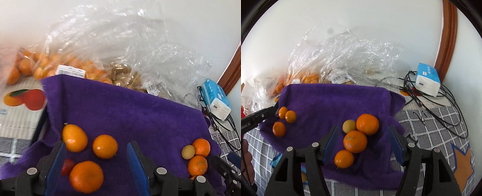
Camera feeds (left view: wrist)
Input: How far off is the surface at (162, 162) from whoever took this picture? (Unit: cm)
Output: about 21.2 cm
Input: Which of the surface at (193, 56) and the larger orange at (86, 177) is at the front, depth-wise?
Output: the larger orange at (86, 177)
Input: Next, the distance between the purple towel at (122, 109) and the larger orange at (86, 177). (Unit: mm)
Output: about 151 mm
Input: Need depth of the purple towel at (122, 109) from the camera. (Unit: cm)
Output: about 26.5 cm
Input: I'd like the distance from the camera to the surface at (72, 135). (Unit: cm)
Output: about 16.8 cm
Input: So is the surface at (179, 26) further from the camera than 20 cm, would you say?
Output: yes
